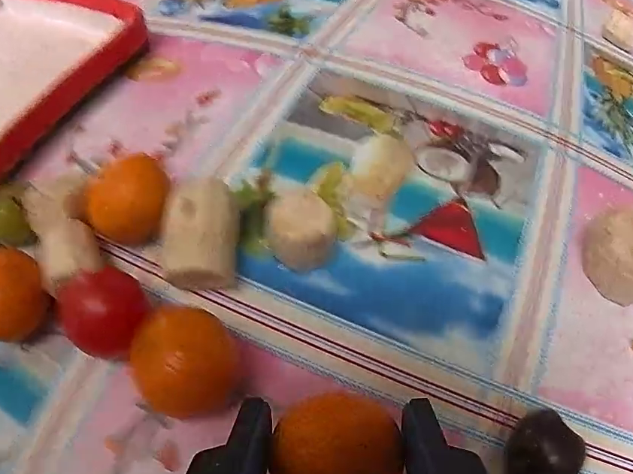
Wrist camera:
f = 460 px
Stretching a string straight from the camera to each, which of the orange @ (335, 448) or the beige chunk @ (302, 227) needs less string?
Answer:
the orange
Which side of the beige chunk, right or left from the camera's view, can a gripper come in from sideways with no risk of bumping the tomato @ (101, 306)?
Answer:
right
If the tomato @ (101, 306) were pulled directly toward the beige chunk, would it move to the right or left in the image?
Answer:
right
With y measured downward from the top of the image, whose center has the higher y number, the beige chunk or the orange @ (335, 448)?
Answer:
the orange
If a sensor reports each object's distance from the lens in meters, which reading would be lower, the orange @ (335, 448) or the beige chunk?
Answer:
the orange
